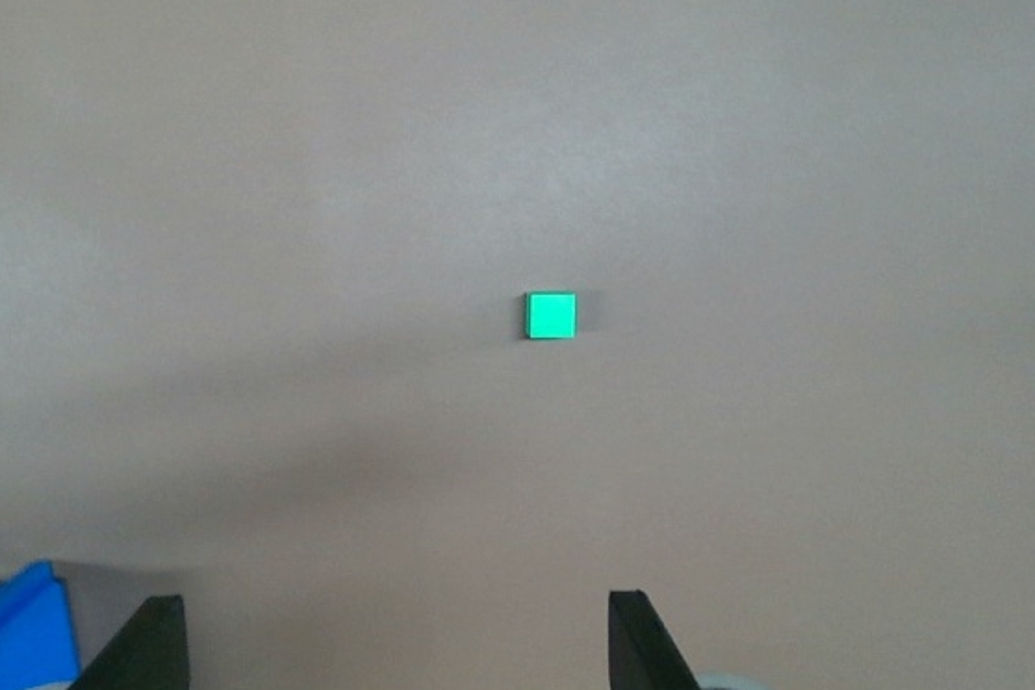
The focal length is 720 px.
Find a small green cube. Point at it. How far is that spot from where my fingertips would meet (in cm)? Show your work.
Where the fingertips would meet: pixel (398, 603), depth ≈ 16.4 cm
Small green cube: pixel (549, 310), depth ≈ 57.8 cm
Forward = object depth − fingertip depth = 57.8 − 16.4 = 41.4 cm
Right of the fingertips ≈ 9.4 cm
Down from the fingertips ≈ -8.5 cm
Straight-line distance = √(forward² + right² + down²) = √(41.4² + 9.4² + (-8.5)²) = 43.3 cm
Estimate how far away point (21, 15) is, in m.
0.574
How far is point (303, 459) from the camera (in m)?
0.621
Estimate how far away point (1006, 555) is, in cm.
62.6
